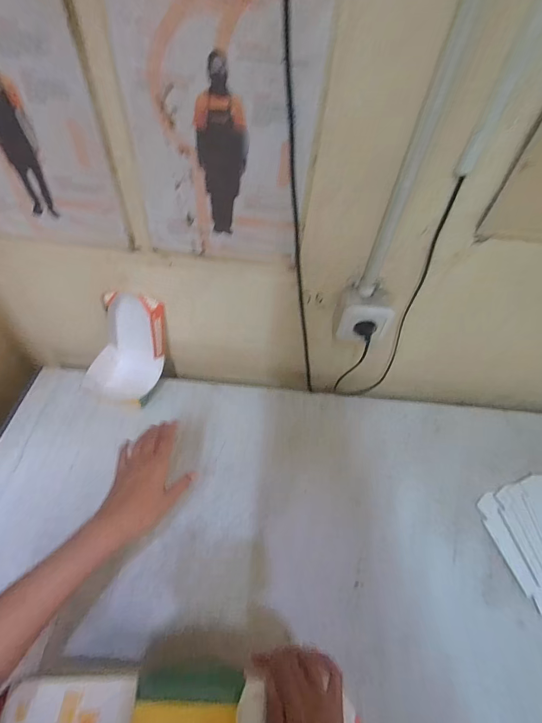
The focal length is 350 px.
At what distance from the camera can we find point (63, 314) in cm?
65.1

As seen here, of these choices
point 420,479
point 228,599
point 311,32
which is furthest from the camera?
point 420,479

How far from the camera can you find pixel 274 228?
1.547ft

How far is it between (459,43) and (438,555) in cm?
62.1

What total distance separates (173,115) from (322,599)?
0.629 meters

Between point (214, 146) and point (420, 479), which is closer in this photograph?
point (214, 146)

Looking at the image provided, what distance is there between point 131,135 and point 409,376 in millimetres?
628

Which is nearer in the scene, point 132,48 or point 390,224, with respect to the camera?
point 132,48

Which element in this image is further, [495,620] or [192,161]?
[495,620]

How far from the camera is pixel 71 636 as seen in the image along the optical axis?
42.2 centimetres

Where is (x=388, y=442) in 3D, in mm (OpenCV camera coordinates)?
(213, 146, 629)

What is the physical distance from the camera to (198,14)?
0.322 m

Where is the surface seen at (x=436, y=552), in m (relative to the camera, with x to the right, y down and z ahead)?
(0.249, 0.286, 0.523)

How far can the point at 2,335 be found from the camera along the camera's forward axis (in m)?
0.651

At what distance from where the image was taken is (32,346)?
27.47 inches

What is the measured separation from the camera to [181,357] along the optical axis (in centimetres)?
70.6

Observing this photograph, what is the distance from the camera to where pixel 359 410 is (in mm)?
669

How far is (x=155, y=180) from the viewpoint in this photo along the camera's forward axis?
43.7 centimetres

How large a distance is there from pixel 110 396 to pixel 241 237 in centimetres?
36.8

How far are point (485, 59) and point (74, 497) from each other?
73.4cm

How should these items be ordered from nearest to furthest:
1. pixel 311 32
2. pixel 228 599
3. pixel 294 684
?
pixel 311 32 < pixel 294 684 < pixel 228 599

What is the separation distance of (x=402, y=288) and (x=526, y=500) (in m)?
0.412

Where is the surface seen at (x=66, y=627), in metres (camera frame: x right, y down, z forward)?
(-0.251, 0.327, 0.428)
